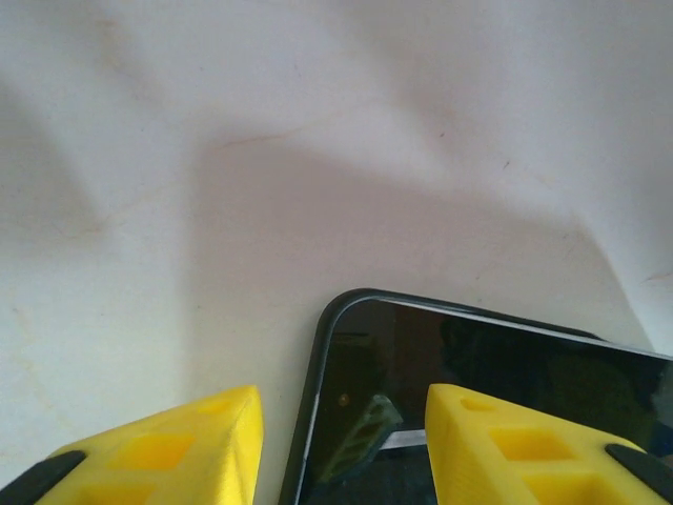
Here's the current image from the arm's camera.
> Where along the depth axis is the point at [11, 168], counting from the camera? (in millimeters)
101 mm
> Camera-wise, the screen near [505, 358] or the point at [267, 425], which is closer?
The point at [267, 425]
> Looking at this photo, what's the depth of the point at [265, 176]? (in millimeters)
121 mm
